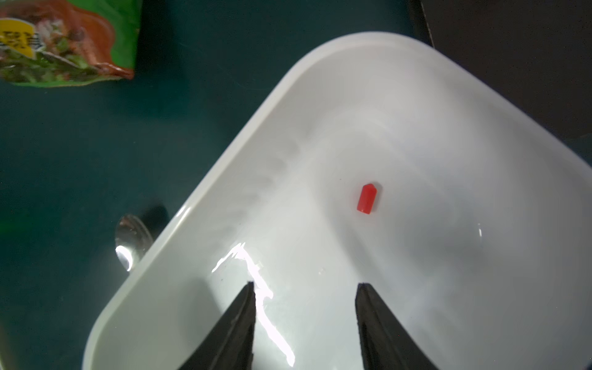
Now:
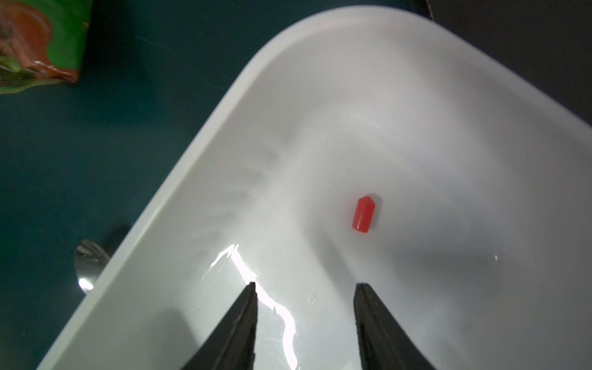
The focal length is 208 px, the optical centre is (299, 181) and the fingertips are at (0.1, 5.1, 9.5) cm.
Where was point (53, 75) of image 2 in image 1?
[113, 72]
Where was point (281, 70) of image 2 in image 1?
[310, 81]
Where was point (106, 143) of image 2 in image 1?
[147, 132]
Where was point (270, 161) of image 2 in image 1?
[292, 153]
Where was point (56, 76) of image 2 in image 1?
[116, 74]
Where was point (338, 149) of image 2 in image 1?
[348, 143]
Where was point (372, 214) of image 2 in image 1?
[374, 199]
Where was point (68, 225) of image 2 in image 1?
[108, 203]
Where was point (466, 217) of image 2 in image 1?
[455, 205]
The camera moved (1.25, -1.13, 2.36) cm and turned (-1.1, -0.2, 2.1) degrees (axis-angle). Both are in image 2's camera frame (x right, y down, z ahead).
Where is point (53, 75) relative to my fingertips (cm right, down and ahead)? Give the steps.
Match in image 1: (113, 72)
Lens distortion: small
Corrected for the turn = (113, 72) rotated by (1.1, 0.2, -2.1) degrees = (108, 74)
Parallax in x = 108 - 53 = 55 px
Pixels from centre = 108 - 299 = -191 px
Depth = (focal length * move right - pixels from centre * move ahead) / parallax = (208 * 1.25 - (-191) * 2.36) / 55 = (260 - (-450.76)) / 55 = 710.76 / 55 = 12.9 cm
Right of the camera: about -15.4 cm
Down from the camera: about -6.1 cm
From the fingertips = (right, down, depth) - fingertips = (-15.4, -6.1, 12.9) - (0.1, 5.1, 9.5) = (-15.5, -11.2, 3.4) cm
Would the fingertips close on that exact spot? no
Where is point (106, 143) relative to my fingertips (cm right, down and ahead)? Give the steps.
Match in image 1: (147, 132)
Lens distortion: small
Corrected for the turn = (147, 132) rotated by (1.1, 0.2, -2.1) degrees = (146, 134)
Parallax in x = 146 - 106 = 40 px
Pixels from centre = 146 - 299 = -153 px
Depth = (focal length * move right - pixels from centre * move ahead) / parallax = (208 * 1.25 - (-153) * 2.36) / 40 = (260 - (-361.08)) / 40 = 621.08 / 40 = 15.5 cm
Right of the camera: about -14.5 cm
Down from the camera: about -2.6 cm
From the fingertips = (right, down, depth) - fingertips = (-14.5, -2.6, 15.5) - (0.1, 5.1, 9.5) = (-14.6, -7.7, 6.0) cm
Would the fingertips close on that exact spot? no
